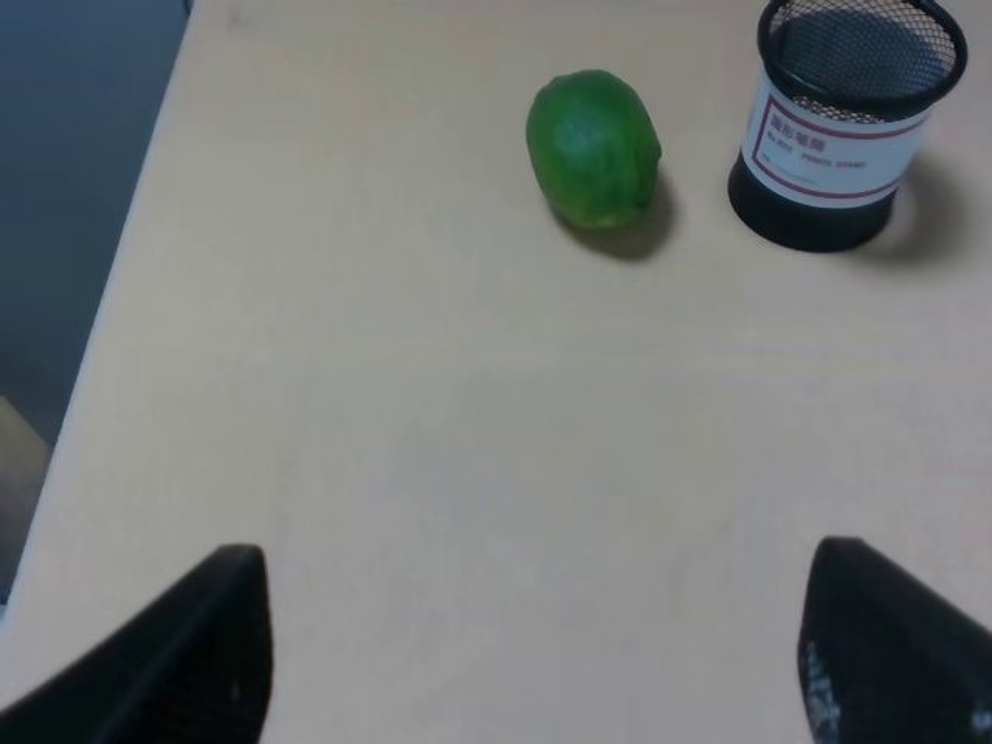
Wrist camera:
[request] Should the hand be moved left or right to match up with the lime at <594, 148>? Use a full sentence.
[reply] To bring the tool in line with the lime at <594, 148>, nudge it right.
[request] how far forward along the approach axis is the lime at <594, 148> relative to the finger tips
Answer in inches. Use a full sentence.
[reply] Projected onto the approach axis, the distance from the fingertips to the lime at <594, 148> comes to 12.2 in.
